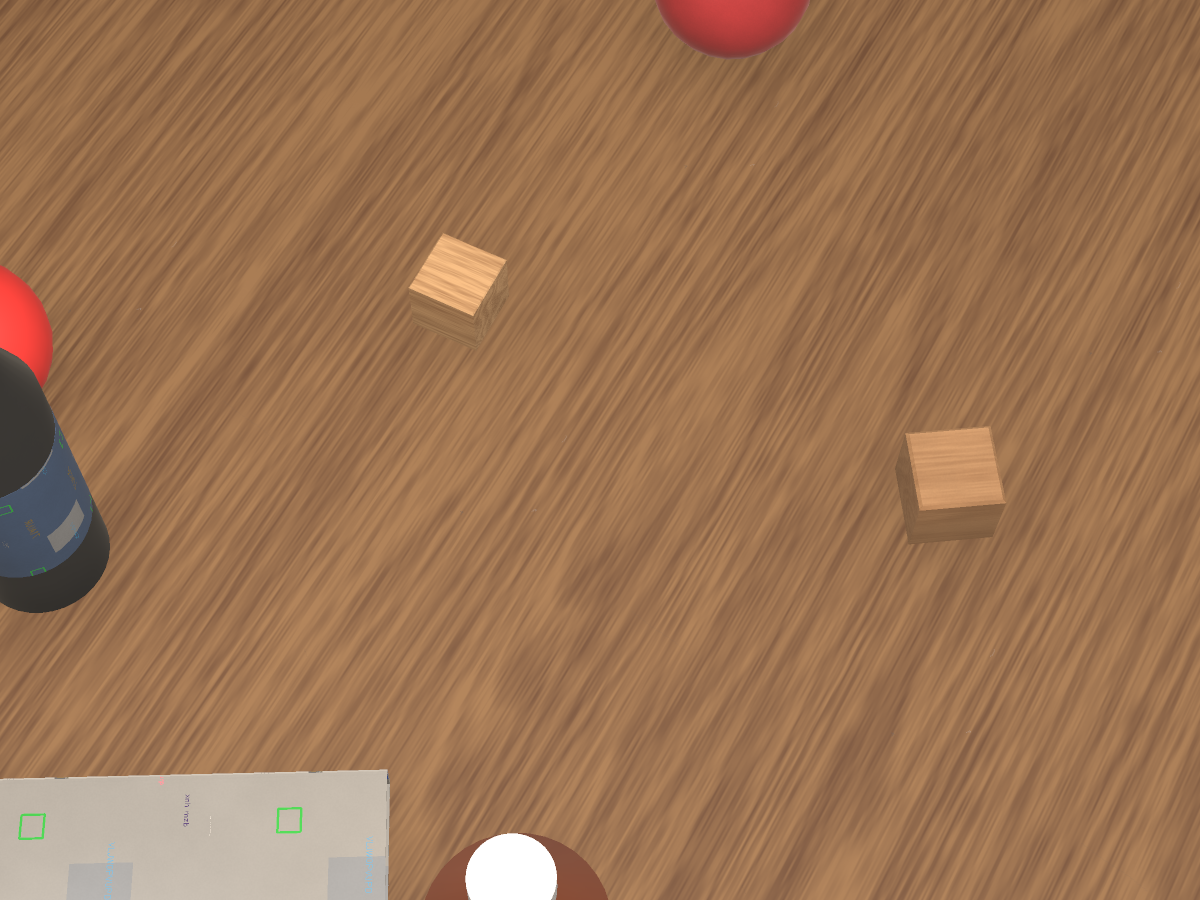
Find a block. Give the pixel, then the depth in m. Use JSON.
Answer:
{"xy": [950, 485], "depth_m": 0.957}

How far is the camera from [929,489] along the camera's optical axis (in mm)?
956

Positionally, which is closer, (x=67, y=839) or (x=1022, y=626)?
(x=67, y=839)

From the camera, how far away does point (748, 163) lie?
3.546ft

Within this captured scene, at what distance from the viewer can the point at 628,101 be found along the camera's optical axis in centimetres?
109.8

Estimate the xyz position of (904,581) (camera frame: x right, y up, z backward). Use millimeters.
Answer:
(138, -60, -978)

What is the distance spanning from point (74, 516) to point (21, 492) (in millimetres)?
53

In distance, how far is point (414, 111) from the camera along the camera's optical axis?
3.588ft

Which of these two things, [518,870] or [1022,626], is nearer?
[518,870]

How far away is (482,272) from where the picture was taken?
3.315ft

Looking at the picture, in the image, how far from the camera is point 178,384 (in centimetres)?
102.1

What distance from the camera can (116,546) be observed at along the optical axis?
3.224ft

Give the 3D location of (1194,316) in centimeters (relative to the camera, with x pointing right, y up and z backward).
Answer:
(28.8, 6.5, -104.3)

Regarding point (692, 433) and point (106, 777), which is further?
point (692, 433)

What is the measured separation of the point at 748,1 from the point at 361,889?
1.523ft

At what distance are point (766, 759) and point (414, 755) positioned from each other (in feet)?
0.50

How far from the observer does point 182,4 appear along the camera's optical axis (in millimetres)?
1123

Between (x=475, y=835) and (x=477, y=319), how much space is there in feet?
0.80
